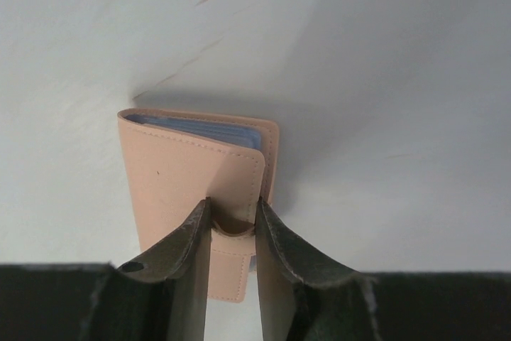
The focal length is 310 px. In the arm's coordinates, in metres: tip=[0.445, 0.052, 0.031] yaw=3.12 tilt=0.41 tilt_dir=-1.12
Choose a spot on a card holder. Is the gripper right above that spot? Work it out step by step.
Card holder: at (184, 166)
Where the gripper would land: (233, 205)
Gap right in the image ≈ -0.022 m
Gap up in the image ≈ 0.019 m
Image right, in the arm's axes = (cos(yaw), sin(yaw)) = (cos(3.12), sin(3.12)) = (-1.000, 0.022)
Image up, in the arm's axes = (-sin(yaw), cos(yaw)) = (-0.022, -1.000)
Move = gap right × image right + gap up × image up = -0.022 × (-1.000, 0.022) + 0.019 × (-0.022, -1.000) = (0.022, -0.019) m
New position = tip + move = (0.445, 0.052) + (0.022, -0.019) = (0.467, 0.033) m
Length of the move = √(0.022² + (-0.019)²) = 0.029 m
Lined up (within 0.02 m)? 0.029 ≥ 0.02, so no
